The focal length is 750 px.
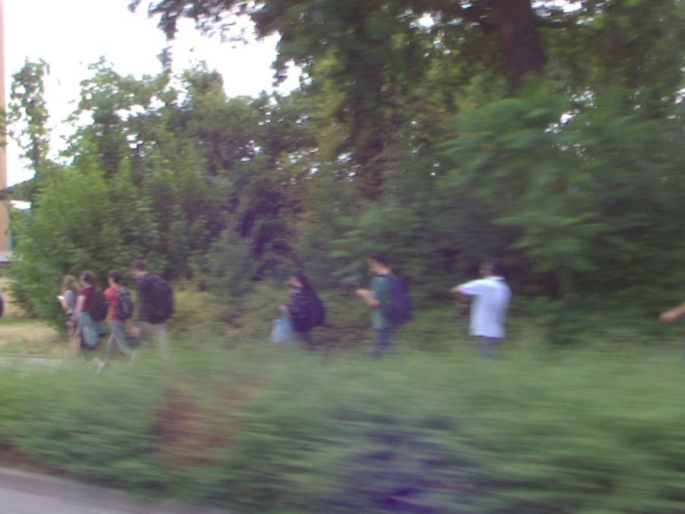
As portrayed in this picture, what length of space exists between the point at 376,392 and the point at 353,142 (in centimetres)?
1099

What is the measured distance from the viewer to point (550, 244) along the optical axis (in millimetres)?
9915

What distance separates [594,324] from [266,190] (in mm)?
18065

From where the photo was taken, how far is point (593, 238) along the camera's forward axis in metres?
10.3

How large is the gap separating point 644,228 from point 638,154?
3.51 ft

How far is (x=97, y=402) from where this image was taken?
5828 millimetres

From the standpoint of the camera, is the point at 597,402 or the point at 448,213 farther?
the point at 448,213

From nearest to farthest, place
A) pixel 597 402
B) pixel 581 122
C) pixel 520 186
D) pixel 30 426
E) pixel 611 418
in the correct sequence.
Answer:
pixel 611 418, pixel 597 402, pixel 30 426, pixel 581 122, pixel 520 186

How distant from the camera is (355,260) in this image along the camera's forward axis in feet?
39.2

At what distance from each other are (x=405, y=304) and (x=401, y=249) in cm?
303

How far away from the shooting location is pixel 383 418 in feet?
15.1

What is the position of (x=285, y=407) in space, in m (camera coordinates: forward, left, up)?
(5.24, 0.41, -1.03)

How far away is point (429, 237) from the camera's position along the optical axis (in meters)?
12.2

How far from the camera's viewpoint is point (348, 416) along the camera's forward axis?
5081mm

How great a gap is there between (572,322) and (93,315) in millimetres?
7189

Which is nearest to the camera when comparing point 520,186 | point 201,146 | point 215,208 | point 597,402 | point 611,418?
point 611,418

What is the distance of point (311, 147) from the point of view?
2557cm

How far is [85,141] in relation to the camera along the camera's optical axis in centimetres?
2213

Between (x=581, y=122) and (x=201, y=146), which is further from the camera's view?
(x=201, y=146)

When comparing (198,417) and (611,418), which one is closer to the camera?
(611,418)

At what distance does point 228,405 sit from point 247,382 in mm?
314

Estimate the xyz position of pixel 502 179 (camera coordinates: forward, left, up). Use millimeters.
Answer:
(12151, -2527, 1171)

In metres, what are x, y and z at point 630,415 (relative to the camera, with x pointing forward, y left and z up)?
(4.26, -1.61, -0.85)
